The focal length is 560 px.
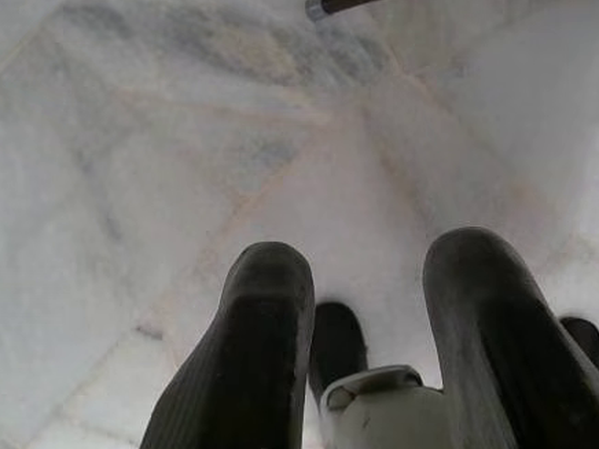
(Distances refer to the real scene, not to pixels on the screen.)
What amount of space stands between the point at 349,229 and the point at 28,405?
423 millimetres

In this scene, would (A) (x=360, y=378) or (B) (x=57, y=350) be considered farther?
(B) (x=57, y=350)

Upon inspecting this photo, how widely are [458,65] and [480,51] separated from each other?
0.034m

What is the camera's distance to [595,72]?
684 millimetres

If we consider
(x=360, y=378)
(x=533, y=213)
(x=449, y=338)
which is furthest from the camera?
(x=533, y=213)

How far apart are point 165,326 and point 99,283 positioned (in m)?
0.091

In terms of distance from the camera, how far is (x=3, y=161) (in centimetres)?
66.9

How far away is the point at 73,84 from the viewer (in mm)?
672

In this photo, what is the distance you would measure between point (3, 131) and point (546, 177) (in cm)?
64.7

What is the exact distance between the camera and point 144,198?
0.661m

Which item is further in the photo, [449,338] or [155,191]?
[155,191]

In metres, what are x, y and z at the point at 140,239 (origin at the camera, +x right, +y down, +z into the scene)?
(-0.183, 0.018, 0.659)

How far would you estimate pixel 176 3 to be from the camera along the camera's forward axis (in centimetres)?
68.1

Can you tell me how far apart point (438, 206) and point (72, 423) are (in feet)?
1.626

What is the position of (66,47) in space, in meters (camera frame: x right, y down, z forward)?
(-0.275, -0.209, 0.680)

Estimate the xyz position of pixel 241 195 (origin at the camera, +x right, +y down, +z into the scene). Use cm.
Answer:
(-6.7, -3.3, 65.9)

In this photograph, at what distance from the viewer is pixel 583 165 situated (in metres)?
0.680

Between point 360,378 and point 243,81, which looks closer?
point 360,378

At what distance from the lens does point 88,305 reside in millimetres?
657

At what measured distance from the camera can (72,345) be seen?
0.656 metres

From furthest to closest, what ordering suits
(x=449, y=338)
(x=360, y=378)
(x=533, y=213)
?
(x=533, y=213), (x=360, y=378), (x=449, y=338)

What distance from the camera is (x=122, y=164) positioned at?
664 millimetres

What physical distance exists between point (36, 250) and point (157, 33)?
29.1cm
